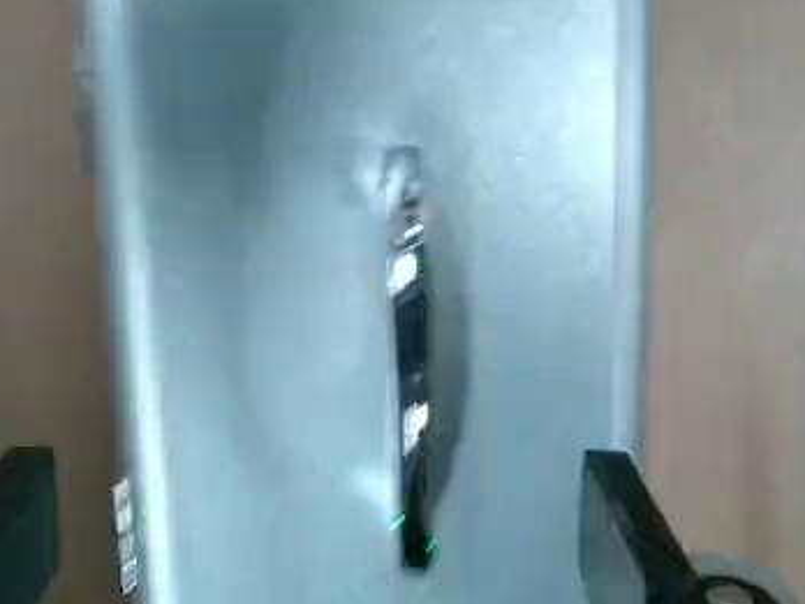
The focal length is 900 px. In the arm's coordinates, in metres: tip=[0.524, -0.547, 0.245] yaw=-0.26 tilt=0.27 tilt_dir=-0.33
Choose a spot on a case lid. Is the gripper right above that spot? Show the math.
Case lid: pixel (276, 299)
Going straight down, the gripper lands at: (259, 315)
Gap right in the picture ≈ 0.005 m
Gap up in the picture ≈ 0.004 m
Picture right, in the arm's axes = (cos(yaw), sin(yaw)) = (cos(-0.26), sin(-0.26)) = (0.966, -0.257)
Picture up, in the arm's axes = (-sin(yaw), cos(yaw)) = (0.257, 0.966)
Move = gap right × picture right + gap up × picture up = 0.005 × (0.966, -0.257) + 0.004 × (0.257, 0.966) = (0.006, 0.003) m
Goal = tip + move = (0.524, -0.547) + (0.006, 0.003) = (0.530, -0.544) m
Distance to move = √(0.006² + 0.003²) = 0.007 m
Lined up (within 0.02 m)? 0.007 < 0.02, so yes
